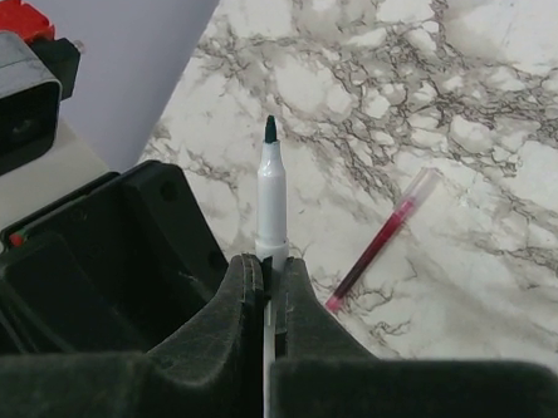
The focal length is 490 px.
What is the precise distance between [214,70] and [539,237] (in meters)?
0.41

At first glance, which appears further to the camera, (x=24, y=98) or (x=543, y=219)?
(x=543, y=219)

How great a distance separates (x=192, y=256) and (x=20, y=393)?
0.502ft

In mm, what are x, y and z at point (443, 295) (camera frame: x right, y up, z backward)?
(122, -65, -364)

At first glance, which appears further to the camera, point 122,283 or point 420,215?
point 420,215

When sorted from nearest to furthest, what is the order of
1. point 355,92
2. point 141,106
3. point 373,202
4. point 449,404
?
1. point 449,404
2. point 373,202
3. point 355,92
4. point 141,106

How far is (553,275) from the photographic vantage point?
1.052 feet

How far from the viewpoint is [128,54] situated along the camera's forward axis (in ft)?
2.05

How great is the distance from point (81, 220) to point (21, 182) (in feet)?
0.08

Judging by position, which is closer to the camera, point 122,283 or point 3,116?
point 3,116

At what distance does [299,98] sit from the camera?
1.629 ft

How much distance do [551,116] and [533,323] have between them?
0.15 m

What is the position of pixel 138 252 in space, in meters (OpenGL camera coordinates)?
(-0.054, -0.017, -0.190)

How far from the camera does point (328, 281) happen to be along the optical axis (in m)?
0.43

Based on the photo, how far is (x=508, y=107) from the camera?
36.4cm

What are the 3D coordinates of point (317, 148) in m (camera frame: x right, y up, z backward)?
(0.037, 0.057, -0.468)

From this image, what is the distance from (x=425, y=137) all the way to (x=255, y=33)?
0.851ft

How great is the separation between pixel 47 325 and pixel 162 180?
63 mm

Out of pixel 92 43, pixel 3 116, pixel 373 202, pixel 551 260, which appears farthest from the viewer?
pixel 92 43

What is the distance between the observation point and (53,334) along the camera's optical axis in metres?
0.15

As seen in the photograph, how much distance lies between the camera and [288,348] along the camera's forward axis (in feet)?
0.26

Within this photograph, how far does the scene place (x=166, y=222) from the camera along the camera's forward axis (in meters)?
0.18

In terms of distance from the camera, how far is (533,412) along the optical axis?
0.03 m
